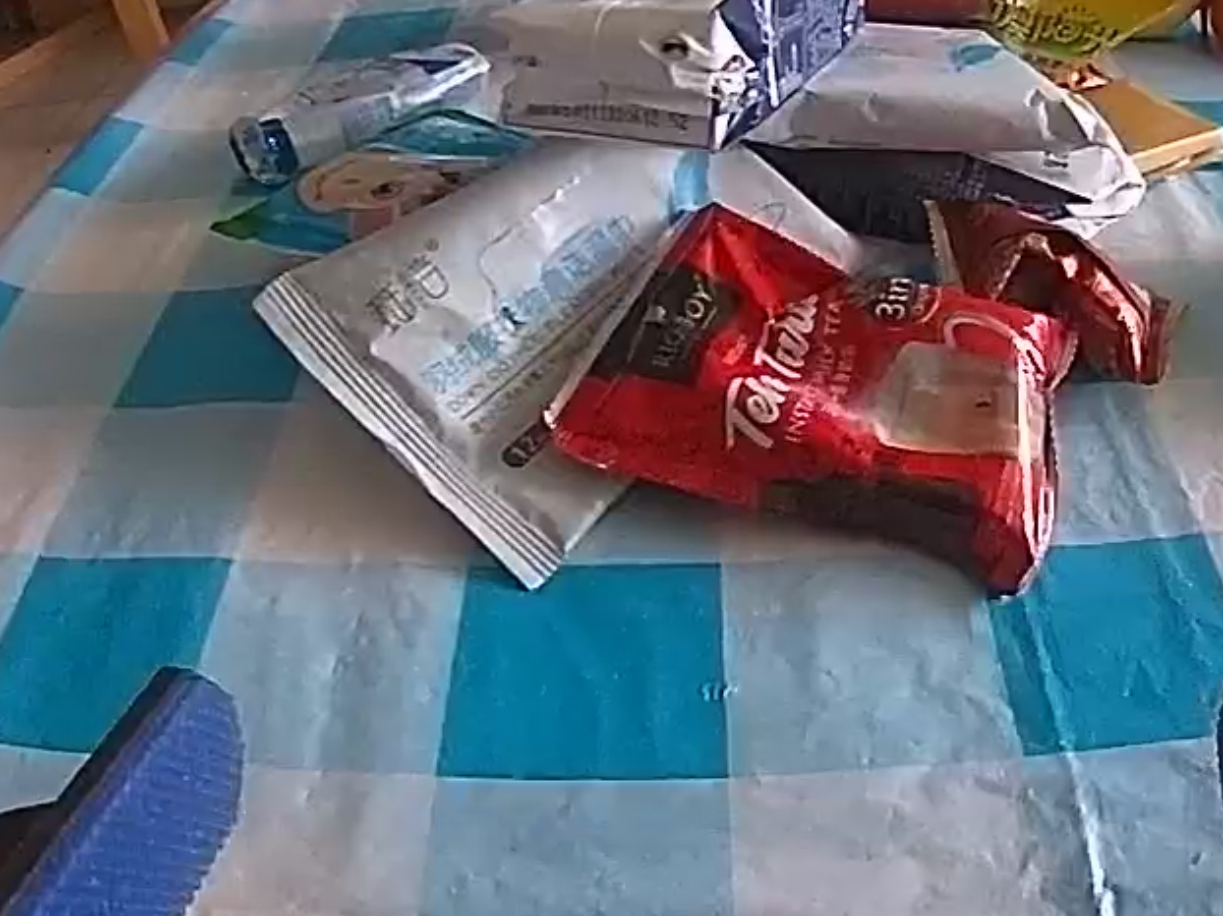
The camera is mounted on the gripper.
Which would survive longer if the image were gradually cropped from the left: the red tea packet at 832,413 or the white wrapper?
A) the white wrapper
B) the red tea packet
B)
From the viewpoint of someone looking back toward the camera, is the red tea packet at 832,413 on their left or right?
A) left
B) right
A)
